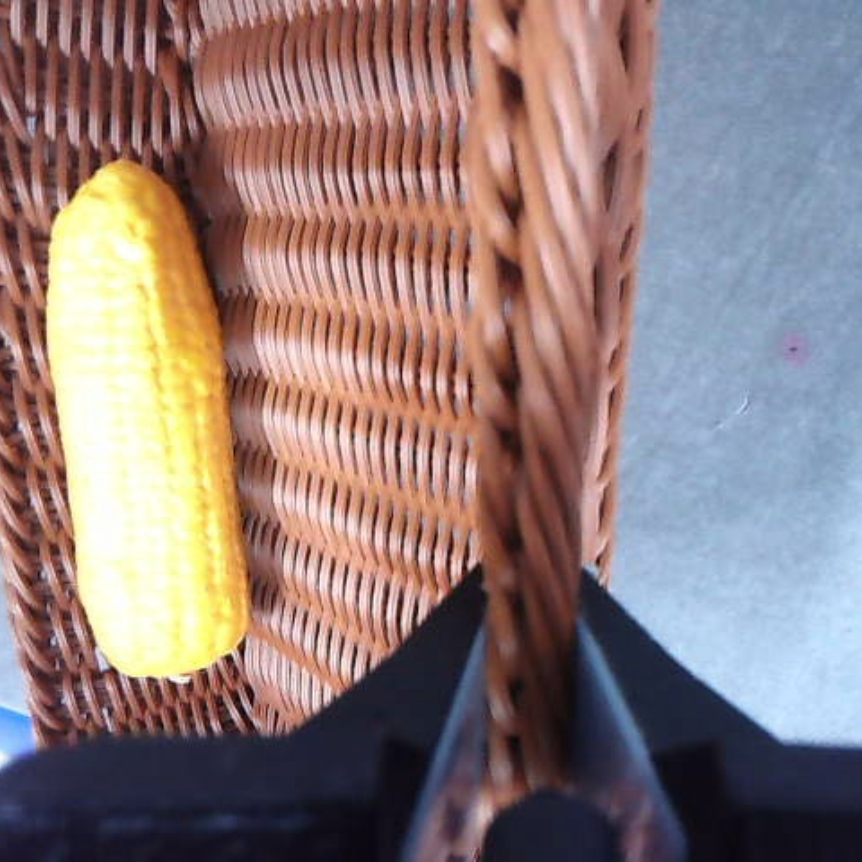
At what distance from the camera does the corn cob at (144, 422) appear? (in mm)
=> I'd estimate 212mm.
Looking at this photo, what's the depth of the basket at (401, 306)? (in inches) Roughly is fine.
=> Approximately 7in.
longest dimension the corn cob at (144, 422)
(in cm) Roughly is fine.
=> It comes to about 14cm.
